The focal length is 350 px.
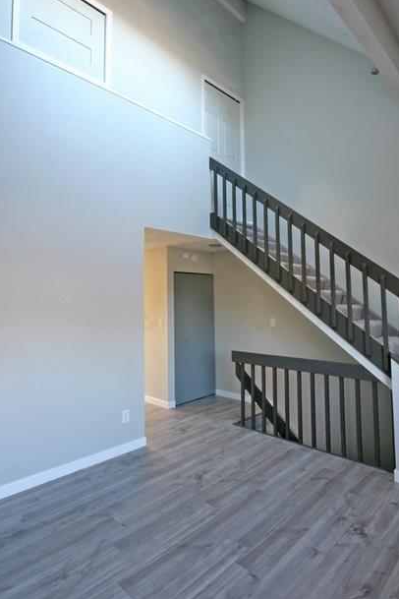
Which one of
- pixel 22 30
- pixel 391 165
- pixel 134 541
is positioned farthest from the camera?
pixel 391 165

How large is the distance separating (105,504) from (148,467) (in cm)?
61

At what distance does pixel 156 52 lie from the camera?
4453 mm

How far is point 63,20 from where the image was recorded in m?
3.59

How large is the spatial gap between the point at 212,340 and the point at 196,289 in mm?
949

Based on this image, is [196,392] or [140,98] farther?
[196,392]

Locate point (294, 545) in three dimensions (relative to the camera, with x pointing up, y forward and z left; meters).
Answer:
(-1.53, 2.26, -0.60)

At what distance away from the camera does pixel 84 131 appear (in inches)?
132

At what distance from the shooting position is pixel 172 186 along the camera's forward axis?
417 centimetres

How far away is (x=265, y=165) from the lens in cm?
556

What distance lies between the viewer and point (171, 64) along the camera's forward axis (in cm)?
465

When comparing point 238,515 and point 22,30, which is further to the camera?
point 22,30

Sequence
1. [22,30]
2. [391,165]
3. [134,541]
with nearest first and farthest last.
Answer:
[134,541]
[22,30]
[391,165]

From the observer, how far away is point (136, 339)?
378cm

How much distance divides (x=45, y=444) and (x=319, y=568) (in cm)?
228

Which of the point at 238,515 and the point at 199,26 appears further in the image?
the point at 199,26

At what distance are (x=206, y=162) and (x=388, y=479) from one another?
4.07 metres

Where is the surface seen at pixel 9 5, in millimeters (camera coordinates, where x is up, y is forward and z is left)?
(2736, 3192, 1763)

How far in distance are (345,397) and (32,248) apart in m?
4.25

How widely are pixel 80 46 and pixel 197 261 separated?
317 cm

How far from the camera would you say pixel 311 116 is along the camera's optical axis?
4919 millimetres

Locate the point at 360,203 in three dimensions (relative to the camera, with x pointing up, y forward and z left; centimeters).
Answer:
(128, 447, -213)

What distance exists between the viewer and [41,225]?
309cm
